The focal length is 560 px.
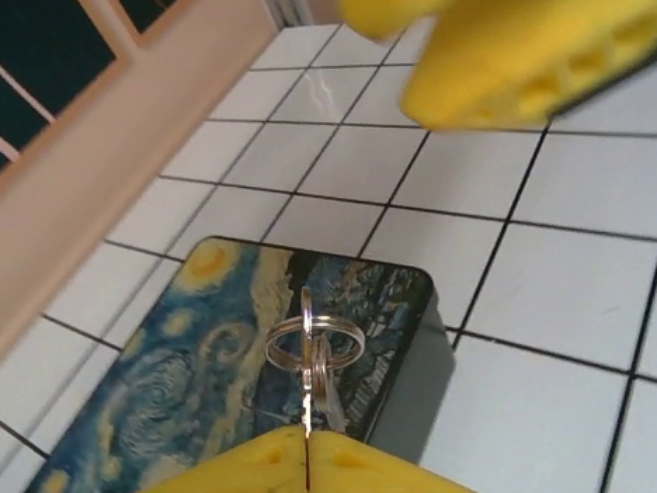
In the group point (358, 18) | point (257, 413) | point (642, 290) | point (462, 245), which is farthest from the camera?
point (462, 245)

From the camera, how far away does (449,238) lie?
1.402 ft

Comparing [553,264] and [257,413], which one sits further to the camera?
[553,264]

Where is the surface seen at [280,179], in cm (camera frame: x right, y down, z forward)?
(-4.8, -6.6, 54.9)

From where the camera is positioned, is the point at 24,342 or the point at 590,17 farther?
the point at 24,342

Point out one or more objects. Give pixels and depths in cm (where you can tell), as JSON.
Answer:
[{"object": "key", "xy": [309, 388]}, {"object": "painted box", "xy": [201, 381], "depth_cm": 30.6}]

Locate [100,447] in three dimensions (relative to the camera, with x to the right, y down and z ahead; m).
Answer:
(-0.127, 0.112, 0.299)

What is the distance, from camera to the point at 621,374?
1.050 feet

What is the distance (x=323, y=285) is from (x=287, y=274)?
0.092 feet

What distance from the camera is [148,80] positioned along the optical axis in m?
0.65

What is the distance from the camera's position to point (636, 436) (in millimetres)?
297

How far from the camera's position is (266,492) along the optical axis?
69mm

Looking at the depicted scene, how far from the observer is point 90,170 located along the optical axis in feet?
1.98

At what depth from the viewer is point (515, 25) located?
0.14 metres

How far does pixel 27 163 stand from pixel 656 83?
577 millimetres

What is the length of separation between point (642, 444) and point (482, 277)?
0.14 meters

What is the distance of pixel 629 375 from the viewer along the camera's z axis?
0.32m

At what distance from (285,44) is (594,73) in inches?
25.80
